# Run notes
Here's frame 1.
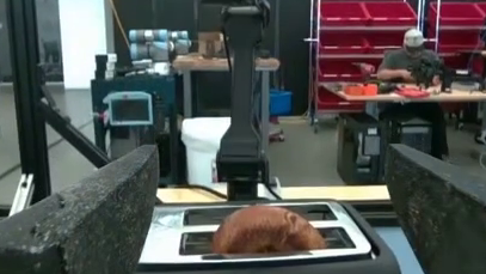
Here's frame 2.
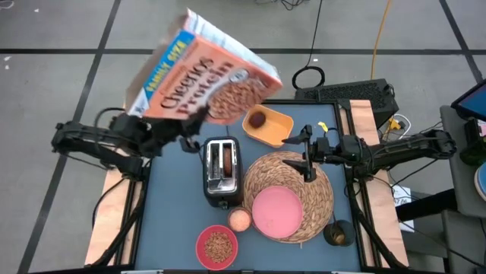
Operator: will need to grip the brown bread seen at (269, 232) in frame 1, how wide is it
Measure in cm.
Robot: 3.3 centimeters
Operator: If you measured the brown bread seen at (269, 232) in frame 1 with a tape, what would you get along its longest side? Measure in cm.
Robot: 7.7 centimeters
